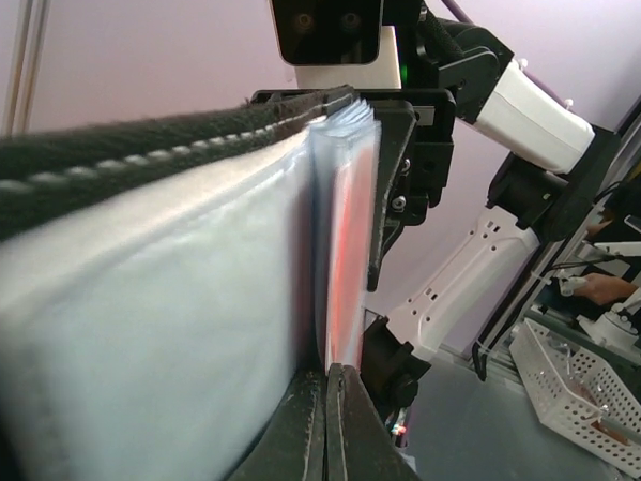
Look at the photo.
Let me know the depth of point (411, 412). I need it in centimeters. I'd estimate 62.9 centimeters.
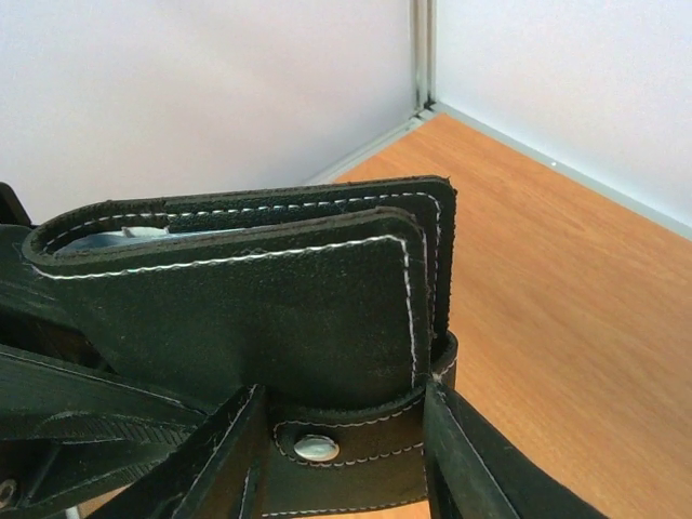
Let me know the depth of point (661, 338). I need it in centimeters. I'd estimate 43.1 centimeters.
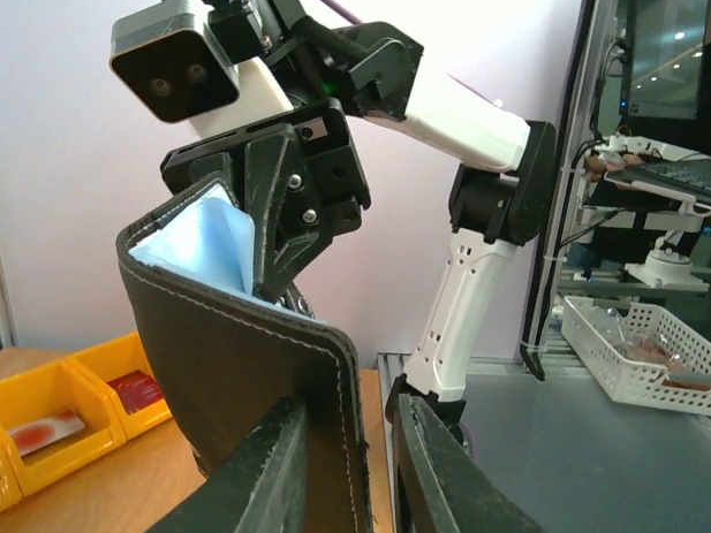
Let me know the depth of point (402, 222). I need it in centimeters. I'd estimate 79.6 centimeters.
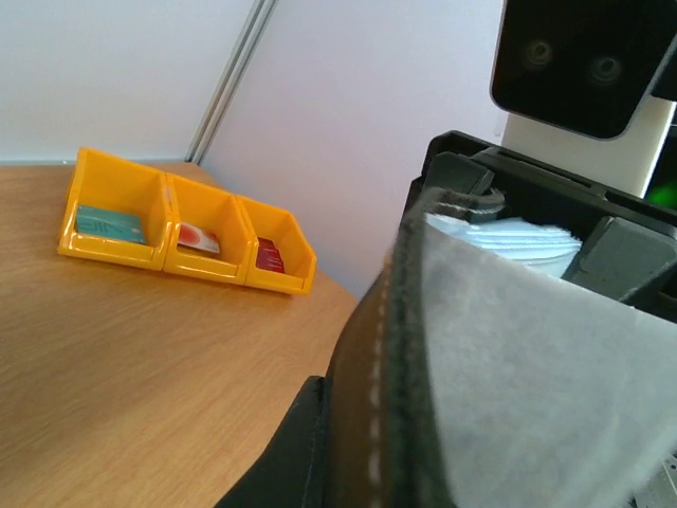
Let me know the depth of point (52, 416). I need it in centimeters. I'd estimate 36.1 centimeters.
